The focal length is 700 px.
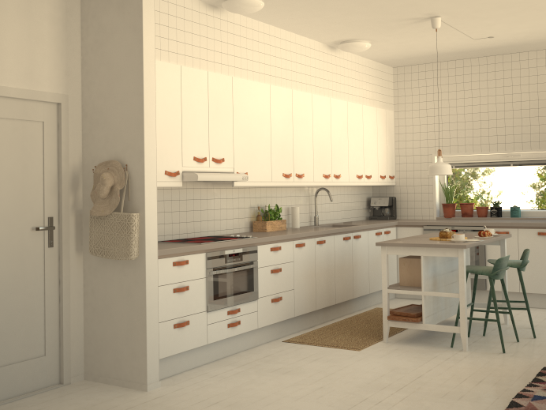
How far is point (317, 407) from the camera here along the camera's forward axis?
14.3ft

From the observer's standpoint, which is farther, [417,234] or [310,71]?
[417,234]

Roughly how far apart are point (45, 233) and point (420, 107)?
5471 millimetres

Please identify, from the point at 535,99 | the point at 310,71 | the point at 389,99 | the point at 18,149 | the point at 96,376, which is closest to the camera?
the point at 18,149

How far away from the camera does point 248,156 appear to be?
624 centimetres

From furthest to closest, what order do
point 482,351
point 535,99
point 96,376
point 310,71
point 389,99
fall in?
point 389,99, point 535,99, point 310,71, point 482,351, point 96,376

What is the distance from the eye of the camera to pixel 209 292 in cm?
538

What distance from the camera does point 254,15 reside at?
244 inches

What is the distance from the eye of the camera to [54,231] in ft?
16.0

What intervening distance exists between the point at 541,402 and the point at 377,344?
1943 millimetres

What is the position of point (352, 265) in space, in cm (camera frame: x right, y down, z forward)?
(84, 63, 746)

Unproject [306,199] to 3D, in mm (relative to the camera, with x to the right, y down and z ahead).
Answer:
(372, -63, 7768)

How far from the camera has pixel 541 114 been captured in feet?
26.4

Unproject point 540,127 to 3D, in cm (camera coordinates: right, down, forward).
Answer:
(310, -89, 806)

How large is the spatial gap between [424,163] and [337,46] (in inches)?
83.1

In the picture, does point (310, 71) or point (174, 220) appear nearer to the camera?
point (174, 220)

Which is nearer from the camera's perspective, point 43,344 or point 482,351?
point 43,344

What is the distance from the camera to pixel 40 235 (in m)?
4.80

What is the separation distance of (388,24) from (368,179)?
7.34 feet

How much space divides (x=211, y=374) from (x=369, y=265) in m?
3.10

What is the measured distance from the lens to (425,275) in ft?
19.5

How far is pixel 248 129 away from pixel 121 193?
67.8 inches

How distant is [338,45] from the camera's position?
7.56m
